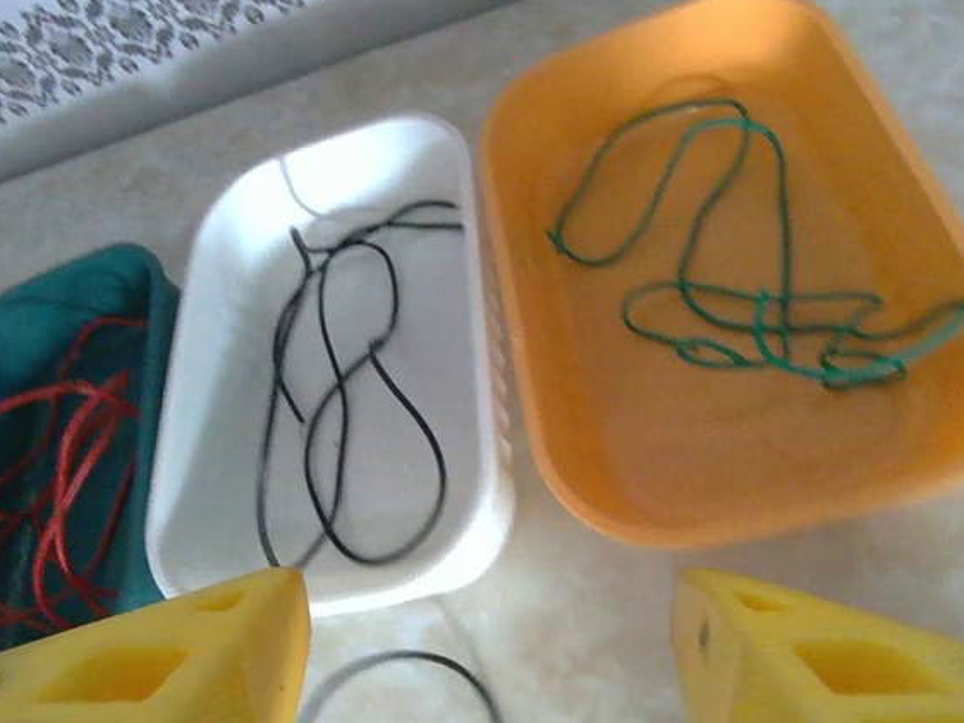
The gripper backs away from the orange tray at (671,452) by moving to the left.
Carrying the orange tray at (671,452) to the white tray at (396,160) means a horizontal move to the left in the frame.
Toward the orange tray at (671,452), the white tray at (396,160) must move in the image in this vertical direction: down.
